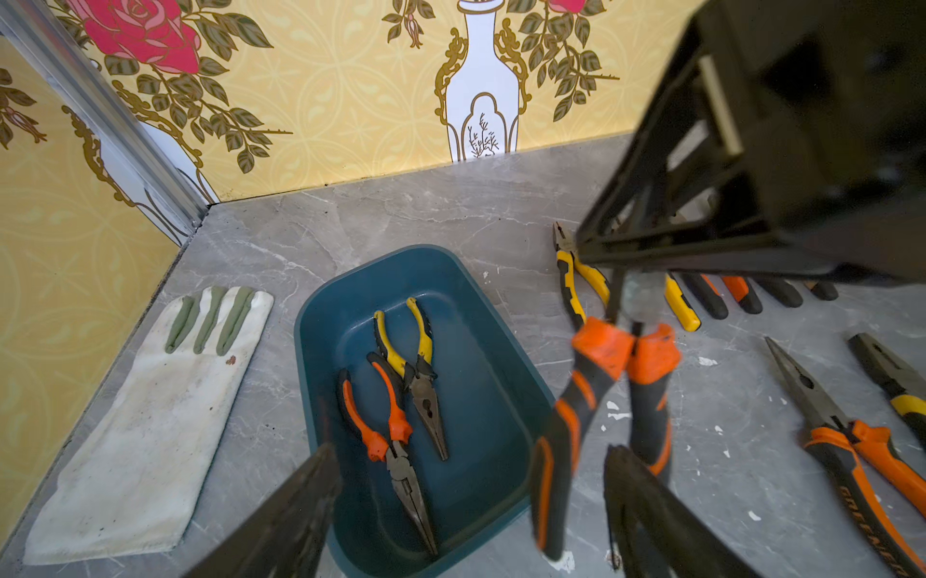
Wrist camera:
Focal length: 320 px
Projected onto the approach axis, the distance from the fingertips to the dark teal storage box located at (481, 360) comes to 19.1 cm.
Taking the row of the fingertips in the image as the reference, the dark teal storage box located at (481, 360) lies above it.
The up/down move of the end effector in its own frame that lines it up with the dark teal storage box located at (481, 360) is 12.4 cm down.
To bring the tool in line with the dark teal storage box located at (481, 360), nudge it right.
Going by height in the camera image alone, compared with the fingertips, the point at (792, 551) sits lower.
